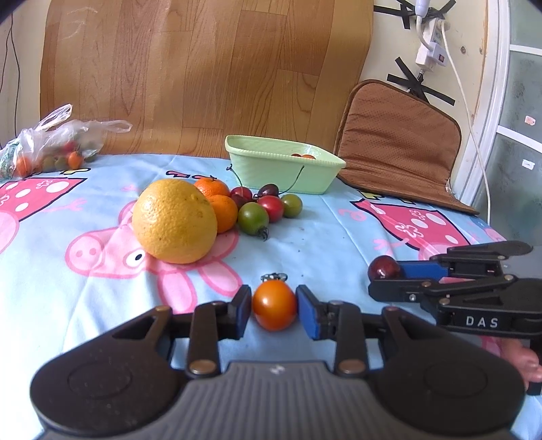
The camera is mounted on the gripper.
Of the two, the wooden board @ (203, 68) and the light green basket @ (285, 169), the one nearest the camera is the light green basket.
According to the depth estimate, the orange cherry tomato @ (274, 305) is 13 centimetres from the camera.
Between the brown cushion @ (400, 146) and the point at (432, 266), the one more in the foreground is the point at (432, 266).
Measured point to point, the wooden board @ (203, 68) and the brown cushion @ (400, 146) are 47 centimetres apart.
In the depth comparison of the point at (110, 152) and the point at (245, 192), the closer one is the point at (245, 192).
